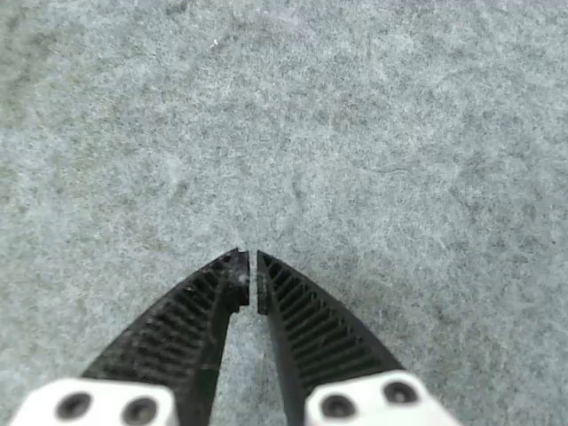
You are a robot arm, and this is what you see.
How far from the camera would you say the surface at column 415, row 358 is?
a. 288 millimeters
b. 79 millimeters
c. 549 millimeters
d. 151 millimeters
d. 151 millimeters
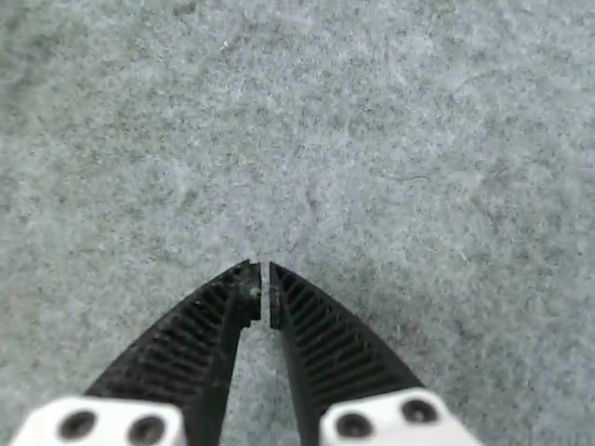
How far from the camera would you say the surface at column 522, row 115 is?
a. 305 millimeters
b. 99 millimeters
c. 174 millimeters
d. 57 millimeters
c. 174 millimeters
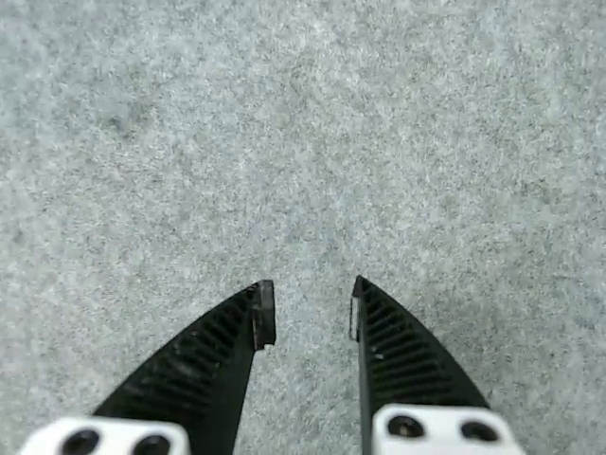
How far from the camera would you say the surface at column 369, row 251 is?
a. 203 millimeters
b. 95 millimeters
a. 203 millimeters
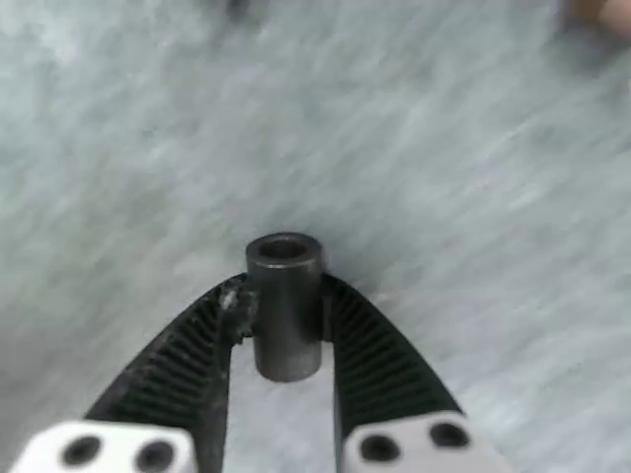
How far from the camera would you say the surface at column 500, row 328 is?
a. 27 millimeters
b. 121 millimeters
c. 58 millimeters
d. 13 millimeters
b. 121 millimeters
